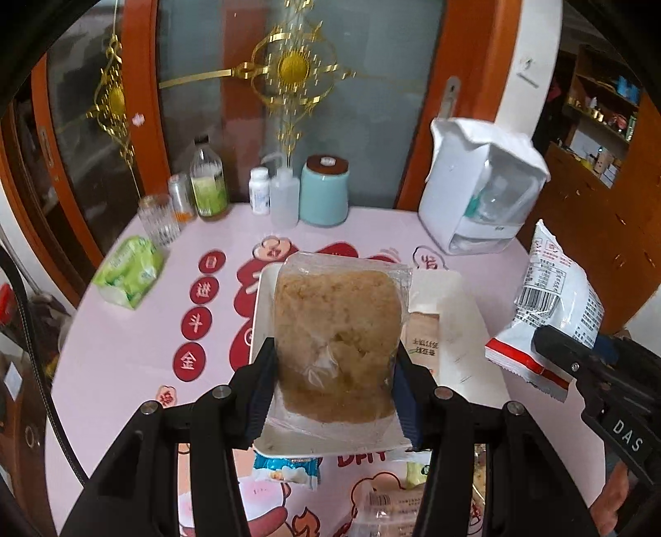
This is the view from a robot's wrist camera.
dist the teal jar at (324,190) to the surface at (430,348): 13.4 inches
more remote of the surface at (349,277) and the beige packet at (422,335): The beige packet at (422,335)
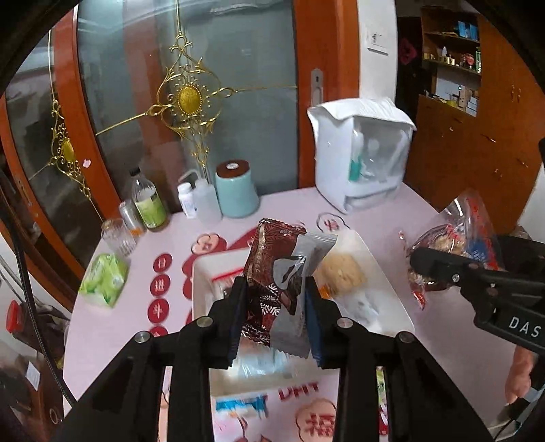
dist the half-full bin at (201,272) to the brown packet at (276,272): 11.0 inches
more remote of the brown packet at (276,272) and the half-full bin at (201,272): The half-full bin
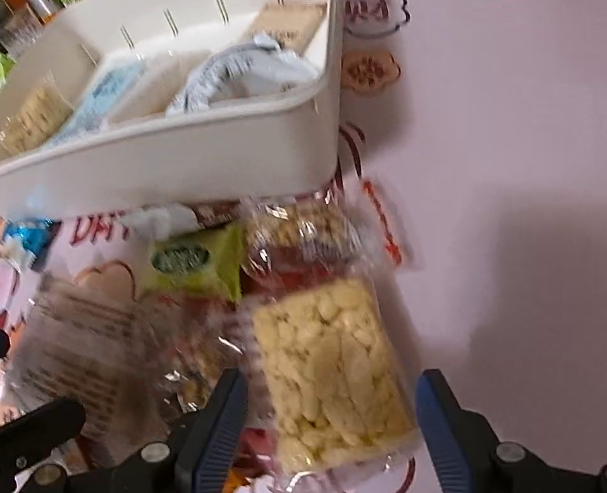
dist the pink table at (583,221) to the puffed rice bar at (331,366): 6.7 inches
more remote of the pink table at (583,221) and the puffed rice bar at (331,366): The pink table
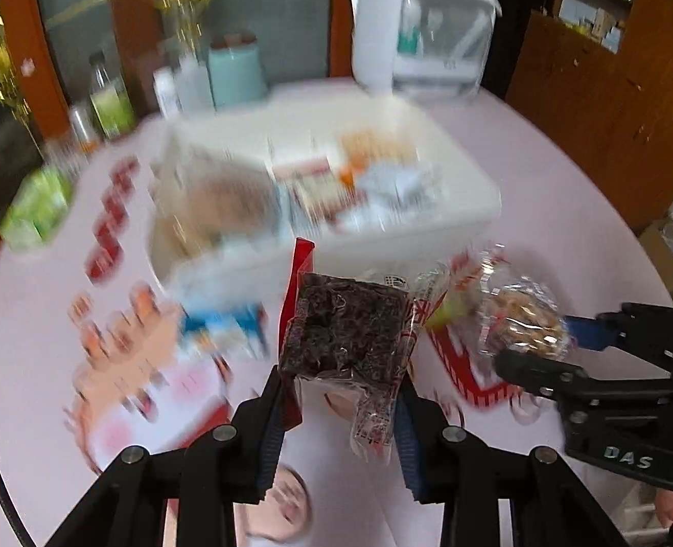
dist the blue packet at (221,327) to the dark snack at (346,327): 6.8 inches
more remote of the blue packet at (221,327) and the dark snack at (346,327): The blue packet
